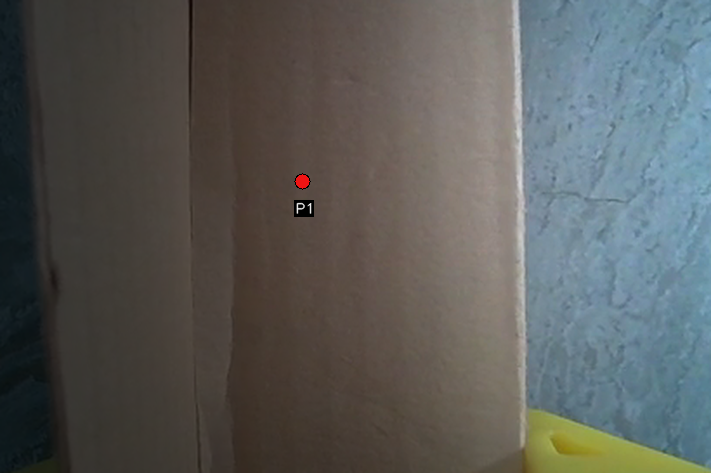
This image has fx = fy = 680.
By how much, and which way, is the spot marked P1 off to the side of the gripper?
0.6 centimeters to the left

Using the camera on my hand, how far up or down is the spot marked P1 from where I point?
4.2 centimeters up

